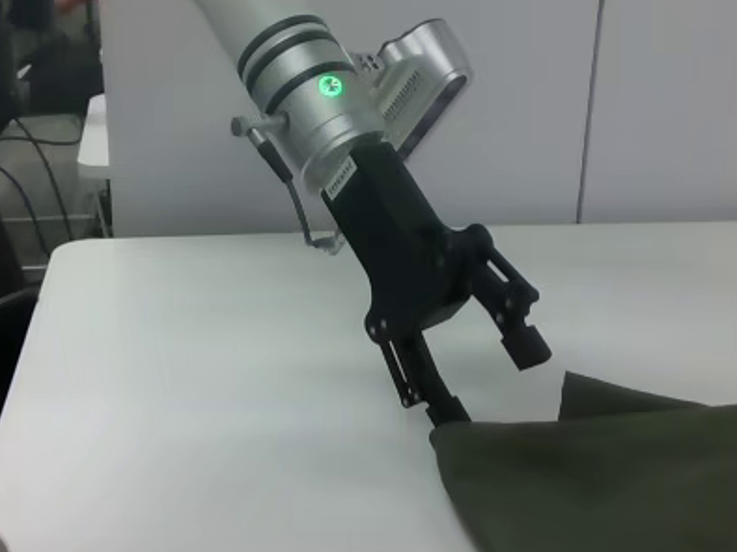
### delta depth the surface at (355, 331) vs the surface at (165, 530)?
0.218 m

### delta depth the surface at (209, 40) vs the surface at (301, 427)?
0.276 m

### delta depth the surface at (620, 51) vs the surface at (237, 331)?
0.195 m

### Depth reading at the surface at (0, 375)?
0.799 m

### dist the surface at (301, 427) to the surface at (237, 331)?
0.137 m

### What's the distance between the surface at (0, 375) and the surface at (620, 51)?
0.545 m

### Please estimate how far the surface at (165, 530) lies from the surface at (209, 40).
0.481 m

